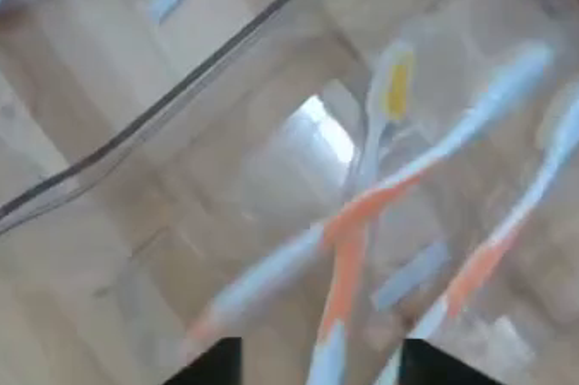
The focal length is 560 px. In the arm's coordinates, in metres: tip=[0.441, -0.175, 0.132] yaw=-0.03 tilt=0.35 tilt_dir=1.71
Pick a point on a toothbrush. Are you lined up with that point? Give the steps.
Toothbrush: pixel (274, 271)
Spot straight below the gripper: (311, 303)
Offset right in the picture ≈ -0.015 m
Offset up in the picture ≈ 0.014 m
Picture right, in the arm's axes = (cos(yaw), sin(yaw)) = (cos(-0.03), sin(-0.03)) = (1.000, -0.030)
Picture up, in the arm's axes = (-sin(yaw), cos(yaw)) = (0.030, 1.000)
Move = offset right × picture right + offset up × picture up = -0.015 × (1.000, -0.030) + 0.014 × (0.030, 1.000) = (-0.015, 0.014) m
New position = tip + move = (0.441, -0.175) + (-0.015, 0.014) = (0.426, -0.161) m
Distance to move = √((-0.015)² + 0.014²) = 0.021 m
Lined up (within 0.02 m)? 0.021 ≥ 0.02, so no
